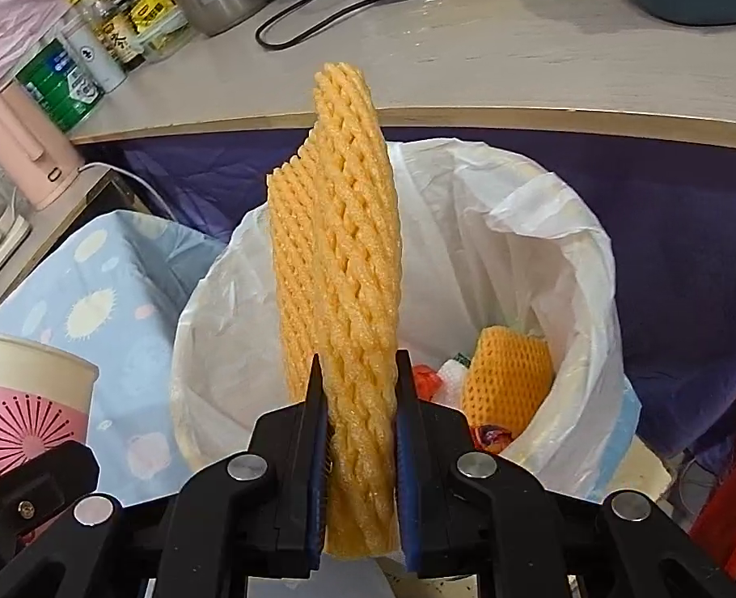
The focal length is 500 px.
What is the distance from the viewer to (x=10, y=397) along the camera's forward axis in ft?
0.43

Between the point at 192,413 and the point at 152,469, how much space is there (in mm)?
64

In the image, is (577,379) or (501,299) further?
(501,299)

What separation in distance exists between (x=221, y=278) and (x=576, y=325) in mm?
224

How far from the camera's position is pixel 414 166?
0.32m

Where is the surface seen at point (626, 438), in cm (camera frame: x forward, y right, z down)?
(27.0, 15.7, 8.8)

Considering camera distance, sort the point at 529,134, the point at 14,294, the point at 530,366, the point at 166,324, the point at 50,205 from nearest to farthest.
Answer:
the point at 529,134, the point at 530,366, the point at 166,324, the point at 14,294, the point at 50,205

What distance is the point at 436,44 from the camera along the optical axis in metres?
0.38

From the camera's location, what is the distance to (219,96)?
1.724 ft

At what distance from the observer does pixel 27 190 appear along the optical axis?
794mm

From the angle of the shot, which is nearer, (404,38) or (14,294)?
(404,38)

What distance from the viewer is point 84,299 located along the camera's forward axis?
17.51 inches

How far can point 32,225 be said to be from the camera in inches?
31.23

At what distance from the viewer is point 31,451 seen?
0.431 feet

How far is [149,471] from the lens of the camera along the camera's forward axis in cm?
28.5

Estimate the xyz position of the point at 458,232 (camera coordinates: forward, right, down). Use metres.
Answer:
(0.341, 0.062, -0.045)

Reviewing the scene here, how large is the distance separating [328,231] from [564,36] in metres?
0.30

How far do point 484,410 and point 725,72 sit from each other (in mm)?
267

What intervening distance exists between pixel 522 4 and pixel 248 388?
1.246 ft

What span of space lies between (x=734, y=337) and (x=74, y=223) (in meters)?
0.96

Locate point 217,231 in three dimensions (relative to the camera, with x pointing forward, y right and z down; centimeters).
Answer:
(94.4, -29.3, -12.8)

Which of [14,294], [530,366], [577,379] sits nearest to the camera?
[577,379]

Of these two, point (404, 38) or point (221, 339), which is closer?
point (221, 339)
